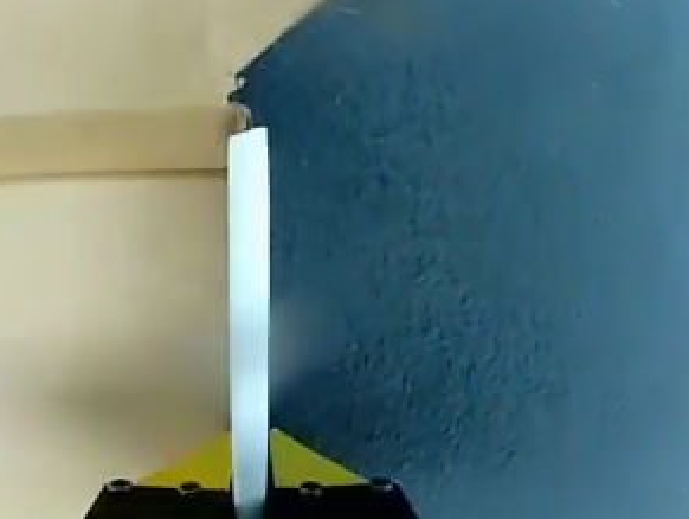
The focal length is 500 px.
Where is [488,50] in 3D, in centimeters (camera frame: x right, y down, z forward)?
(3.6, -4.9, 10.9)

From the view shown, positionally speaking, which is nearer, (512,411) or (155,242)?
(155,242)

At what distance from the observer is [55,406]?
0.094 m

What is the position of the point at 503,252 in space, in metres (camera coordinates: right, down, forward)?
(0.038, -0.002, 0.114)

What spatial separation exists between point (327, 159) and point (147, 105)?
39mm

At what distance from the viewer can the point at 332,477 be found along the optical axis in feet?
0.268

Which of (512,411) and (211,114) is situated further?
(512,411)

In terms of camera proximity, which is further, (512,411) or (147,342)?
(512,411)

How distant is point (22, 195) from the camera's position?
0.087 metres

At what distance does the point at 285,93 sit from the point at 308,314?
1.87 inches

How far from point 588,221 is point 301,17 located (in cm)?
8.5

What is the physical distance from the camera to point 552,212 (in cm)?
11.6

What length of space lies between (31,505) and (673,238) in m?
0.188

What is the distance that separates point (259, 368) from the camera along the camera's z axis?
0.071 m

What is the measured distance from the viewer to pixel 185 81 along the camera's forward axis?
0.316 feet

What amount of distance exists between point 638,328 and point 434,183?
0.075 meters

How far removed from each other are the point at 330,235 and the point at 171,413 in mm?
51

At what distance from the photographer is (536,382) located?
0.119 m

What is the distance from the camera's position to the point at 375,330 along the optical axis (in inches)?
4.33

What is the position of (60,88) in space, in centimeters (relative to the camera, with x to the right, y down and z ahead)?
(-5.7, -3.6, 8.6)

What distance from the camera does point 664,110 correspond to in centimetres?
12.1
